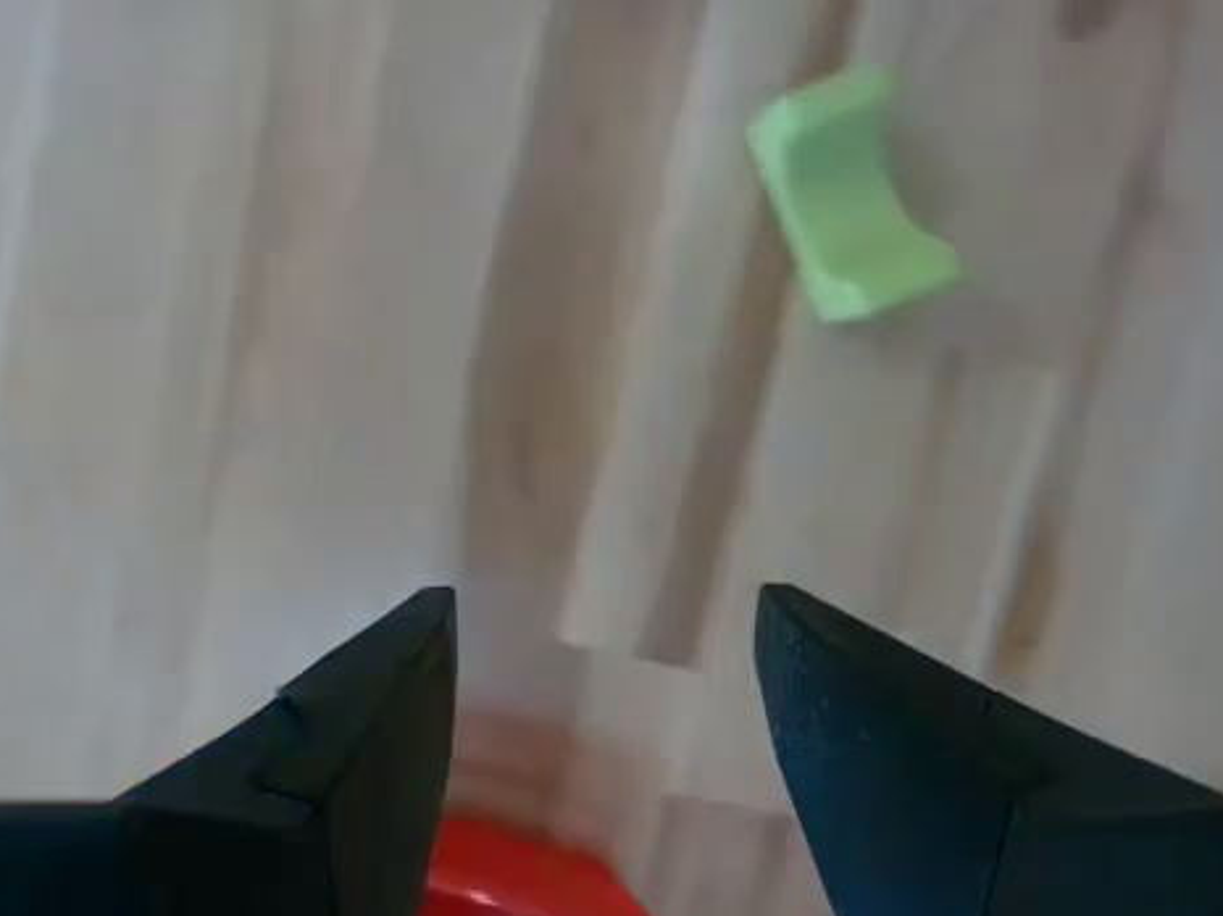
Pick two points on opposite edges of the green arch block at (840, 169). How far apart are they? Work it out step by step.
Real size ≈ 6.0 cm
Edge pixels: (810, 85), (890, 305)
Size in the image = √((890 - 810)² + (305 - 85)²) = 234 px
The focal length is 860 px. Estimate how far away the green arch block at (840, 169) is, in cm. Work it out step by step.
Depth = focal length · real size / size in the image = 860 · 6.0 / 234 = 22.1 cm
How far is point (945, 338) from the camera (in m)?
0.250
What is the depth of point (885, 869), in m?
0.076
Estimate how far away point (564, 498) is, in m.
0.252
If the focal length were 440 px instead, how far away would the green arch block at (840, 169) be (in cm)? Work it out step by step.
Depth = focal length · real size / size in the image = 440 · 6.0 / 234 = 11.3 cm
